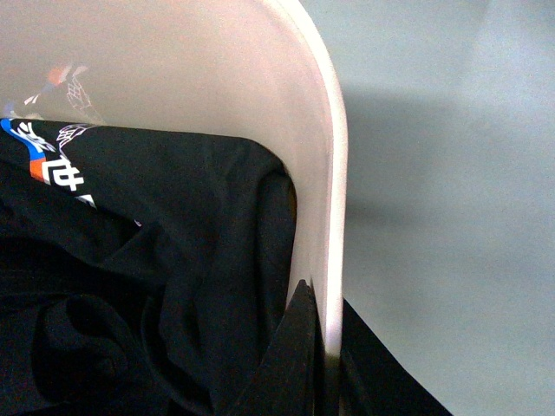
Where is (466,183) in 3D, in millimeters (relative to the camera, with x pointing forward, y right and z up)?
(333, 184, 28)

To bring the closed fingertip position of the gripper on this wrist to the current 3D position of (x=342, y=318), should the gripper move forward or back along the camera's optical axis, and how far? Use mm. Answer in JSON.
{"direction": "back", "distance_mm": 22}

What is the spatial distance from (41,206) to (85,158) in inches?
1.99

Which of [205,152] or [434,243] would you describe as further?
[434,243]

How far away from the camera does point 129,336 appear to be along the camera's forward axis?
21.4 centimetres

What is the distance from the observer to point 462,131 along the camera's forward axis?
13.28 inches

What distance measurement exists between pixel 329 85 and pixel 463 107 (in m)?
0.32

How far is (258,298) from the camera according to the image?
16.4cm

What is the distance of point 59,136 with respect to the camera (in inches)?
8.70

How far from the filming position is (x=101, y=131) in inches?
8.36

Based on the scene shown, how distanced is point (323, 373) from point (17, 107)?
0.26m

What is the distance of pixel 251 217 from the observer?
16.8cm

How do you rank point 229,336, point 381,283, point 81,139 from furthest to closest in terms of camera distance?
point 381,283, point 81,139, point 229,336

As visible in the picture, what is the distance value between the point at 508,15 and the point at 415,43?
9.6 centimetres

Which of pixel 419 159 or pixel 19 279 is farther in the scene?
pixel 419 159

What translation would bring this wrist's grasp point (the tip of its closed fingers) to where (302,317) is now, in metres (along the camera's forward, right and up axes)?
(-0.021, -0.002, -0.002)

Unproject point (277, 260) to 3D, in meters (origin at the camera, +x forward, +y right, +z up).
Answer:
(0.161, 0.000, -0.022)

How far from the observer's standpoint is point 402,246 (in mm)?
332

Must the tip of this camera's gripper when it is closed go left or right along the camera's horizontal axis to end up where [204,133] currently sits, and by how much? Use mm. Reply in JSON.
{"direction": "left", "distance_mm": 50}

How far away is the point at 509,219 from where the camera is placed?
32.9 centimetres

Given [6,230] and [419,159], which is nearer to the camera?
[6,230]

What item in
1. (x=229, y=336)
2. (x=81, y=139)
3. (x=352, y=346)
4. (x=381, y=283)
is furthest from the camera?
(x=381, y=283)

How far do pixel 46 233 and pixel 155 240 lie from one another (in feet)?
0.25

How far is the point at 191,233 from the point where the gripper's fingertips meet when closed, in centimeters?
11.5

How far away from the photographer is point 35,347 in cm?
20.1

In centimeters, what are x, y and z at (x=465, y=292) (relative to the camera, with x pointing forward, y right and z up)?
(32.6, 17.8, -7.6)

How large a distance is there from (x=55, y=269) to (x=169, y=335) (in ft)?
0.33
